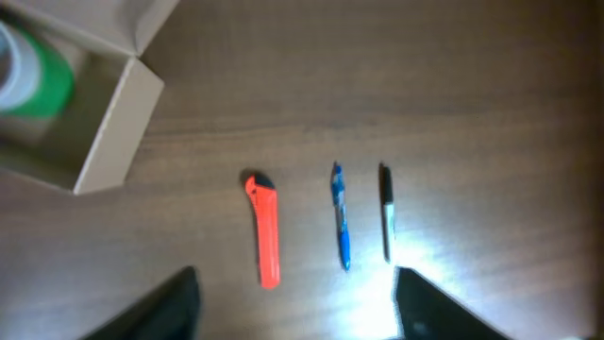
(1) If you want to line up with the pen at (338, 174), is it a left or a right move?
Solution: right
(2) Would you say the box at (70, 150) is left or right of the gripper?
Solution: left
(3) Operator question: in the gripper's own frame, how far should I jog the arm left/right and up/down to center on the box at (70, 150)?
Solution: 27.2cm to the left, then 5.8cm down
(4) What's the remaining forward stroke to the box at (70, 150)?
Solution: 26.1cm
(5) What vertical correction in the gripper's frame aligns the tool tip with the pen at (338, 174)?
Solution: 10.5cm down
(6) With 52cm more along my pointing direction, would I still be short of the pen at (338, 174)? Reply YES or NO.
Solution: NO
